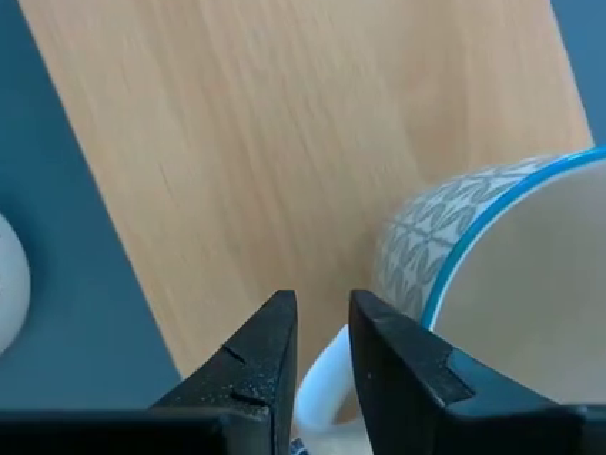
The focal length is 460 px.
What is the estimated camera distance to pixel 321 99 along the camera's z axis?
0.622 feet

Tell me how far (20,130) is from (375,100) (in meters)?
0.177

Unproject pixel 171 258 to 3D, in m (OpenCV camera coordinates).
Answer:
(-0.055, 0.013, 0.193)

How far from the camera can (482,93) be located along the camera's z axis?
0.632 ft

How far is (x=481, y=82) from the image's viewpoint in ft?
0.631

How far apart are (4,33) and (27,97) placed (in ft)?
0.108

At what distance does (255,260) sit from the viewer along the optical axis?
7.70 inches

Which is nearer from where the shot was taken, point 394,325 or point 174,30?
point 394,325

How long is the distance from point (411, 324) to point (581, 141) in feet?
0.519

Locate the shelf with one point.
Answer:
(305,124)

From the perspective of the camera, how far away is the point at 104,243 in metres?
0.237

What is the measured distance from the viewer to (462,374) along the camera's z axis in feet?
0.221

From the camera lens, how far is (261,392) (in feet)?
0.202

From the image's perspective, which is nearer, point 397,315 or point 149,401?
point 397,315

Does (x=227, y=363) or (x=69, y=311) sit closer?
(x=227, y=363)

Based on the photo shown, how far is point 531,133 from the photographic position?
195 mm

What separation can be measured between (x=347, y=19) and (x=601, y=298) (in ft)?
0.448

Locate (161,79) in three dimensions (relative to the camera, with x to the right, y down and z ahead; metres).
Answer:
(-0.057, -0.060, 0.186)
